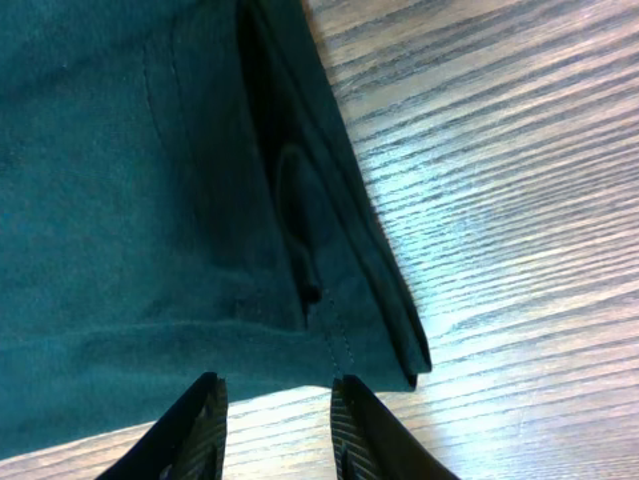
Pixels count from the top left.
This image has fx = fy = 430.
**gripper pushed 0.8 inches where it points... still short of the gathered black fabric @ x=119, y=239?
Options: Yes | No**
Yes

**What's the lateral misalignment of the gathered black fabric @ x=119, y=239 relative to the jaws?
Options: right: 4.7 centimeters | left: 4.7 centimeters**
left: 4.7 centimeters

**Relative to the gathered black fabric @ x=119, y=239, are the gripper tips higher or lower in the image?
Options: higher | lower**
lower

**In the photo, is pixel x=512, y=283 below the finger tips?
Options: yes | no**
no

